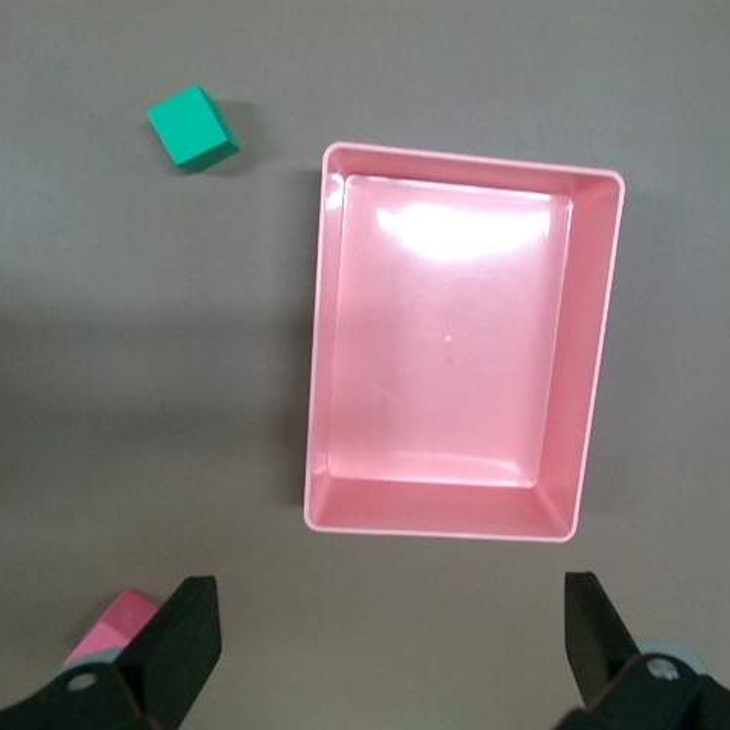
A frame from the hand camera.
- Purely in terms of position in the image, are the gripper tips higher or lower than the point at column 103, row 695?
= higher
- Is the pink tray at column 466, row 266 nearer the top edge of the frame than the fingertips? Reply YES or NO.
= YES
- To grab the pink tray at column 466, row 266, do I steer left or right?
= right
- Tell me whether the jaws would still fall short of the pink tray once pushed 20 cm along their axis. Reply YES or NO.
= YES
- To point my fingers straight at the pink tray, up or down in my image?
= up
